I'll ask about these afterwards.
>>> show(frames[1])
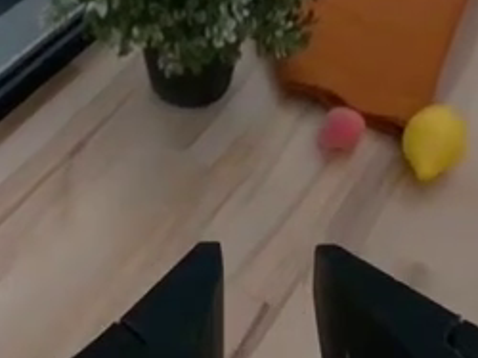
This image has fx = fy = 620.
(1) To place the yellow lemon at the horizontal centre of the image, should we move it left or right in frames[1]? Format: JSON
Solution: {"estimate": "left"}
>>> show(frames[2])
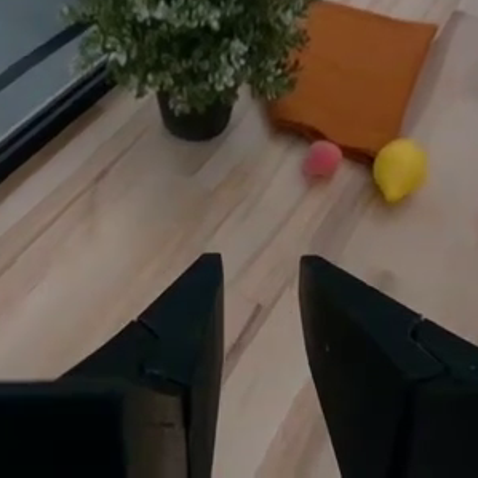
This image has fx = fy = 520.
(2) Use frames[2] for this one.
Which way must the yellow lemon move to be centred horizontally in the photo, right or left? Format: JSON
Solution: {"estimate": "left"}
